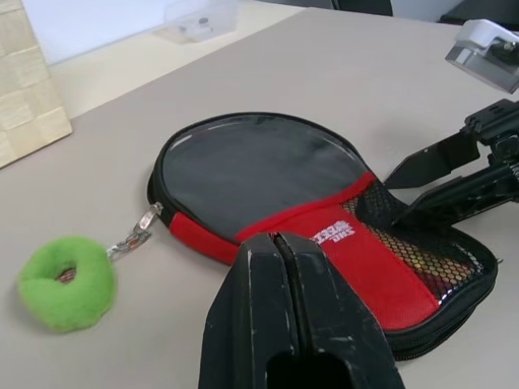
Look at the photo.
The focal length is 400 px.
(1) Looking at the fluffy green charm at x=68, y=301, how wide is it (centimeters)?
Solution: 5.6
